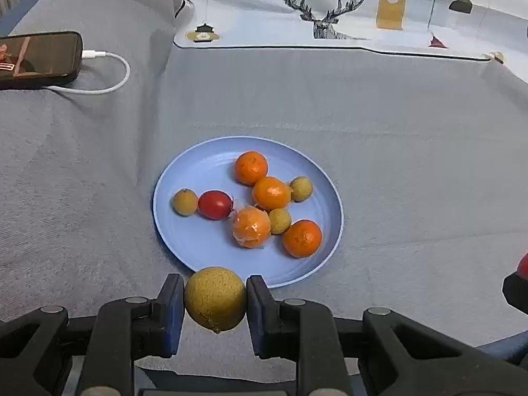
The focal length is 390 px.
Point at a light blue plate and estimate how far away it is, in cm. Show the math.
Position in the image: (197, 249)
Opposite edges: (155, 188), (342, 229)
Apparent size = √((342 − 155)² + (229 − 188)²) = 191 px
Physical size ≈ 20.0 cm
Depth = focal length × physical size / apparent size = 390 × 20.0 / 191 = 40.8 cm
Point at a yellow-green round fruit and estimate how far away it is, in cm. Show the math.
Position in the image: (215, 298)
Opposite edges: (215, 267), (215, 332)
Apparent size = 332 − 267 = 65 px
Physical size ≈ 2.4 cm
Depth = focal length × physical size / apparent size = 390 × 2.4 / 65 = 14.4 cm
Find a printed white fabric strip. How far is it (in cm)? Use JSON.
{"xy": [385, 3], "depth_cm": 68.4}
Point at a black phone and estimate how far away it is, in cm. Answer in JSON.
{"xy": [1, 63], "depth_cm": 30.2}
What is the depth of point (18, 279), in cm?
22.8
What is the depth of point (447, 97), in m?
0.588
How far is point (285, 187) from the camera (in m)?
0.410
